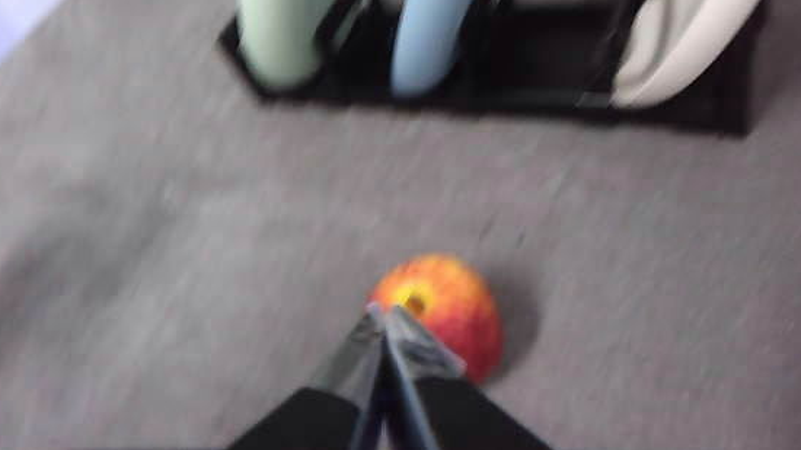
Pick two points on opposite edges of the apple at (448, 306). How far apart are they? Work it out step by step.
Real span ≈ 7.2 cm
Opposite edges: (397, 266), (503, 349)
Span in the image = √((503 - 397)² + (349 - 266)²) = 135 px
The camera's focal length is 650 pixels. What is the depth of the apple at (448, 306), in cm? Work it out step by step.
Depth = focal length · real span / span in the image = 650 · 7.2 / 135 = 34.7 cm
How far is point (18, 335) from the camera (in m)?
0.533
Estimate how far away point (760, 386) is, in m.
0.323
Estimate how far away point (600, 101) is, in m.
0.439
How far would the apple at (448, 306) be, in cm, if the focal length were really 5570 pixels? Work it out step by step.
Depth = focal length · real span / span in the image = 5570 · 7.2 / 135 = 297.1 cm
